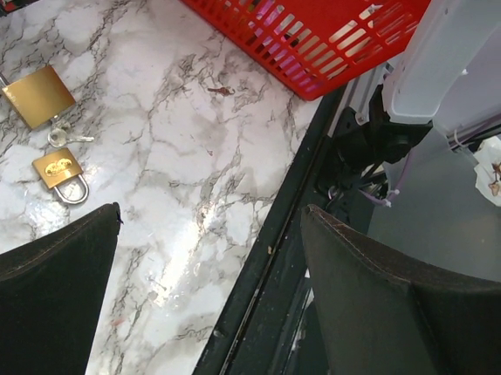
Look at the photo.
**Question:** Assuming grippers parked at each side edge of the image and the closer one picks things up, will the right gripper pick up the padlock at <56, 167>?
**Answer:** no

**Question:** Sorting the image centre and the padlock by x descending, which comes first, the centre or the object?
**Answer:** the centre

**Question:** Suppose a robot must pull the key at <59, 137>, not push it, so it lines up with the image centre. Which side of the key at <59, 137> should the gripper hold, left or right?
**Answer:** right

